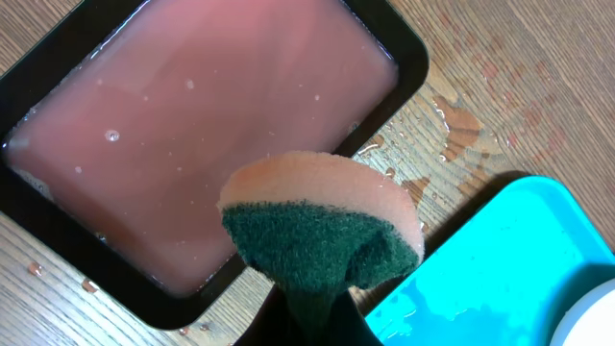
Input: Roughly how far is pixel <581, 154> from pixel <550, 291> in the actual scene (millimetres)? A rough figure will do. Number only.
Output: 135
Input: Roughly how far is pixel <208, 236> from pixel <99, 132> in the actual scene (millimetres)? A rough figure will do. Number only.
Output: 109
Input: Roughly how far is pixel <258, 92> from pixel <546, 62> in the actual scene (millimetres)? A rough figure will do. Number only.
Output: 260
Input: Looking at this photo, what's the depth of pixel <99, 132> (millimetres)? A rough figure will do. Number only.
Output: 223
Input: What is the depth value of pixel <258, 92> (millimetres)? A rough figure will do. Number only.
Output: 239
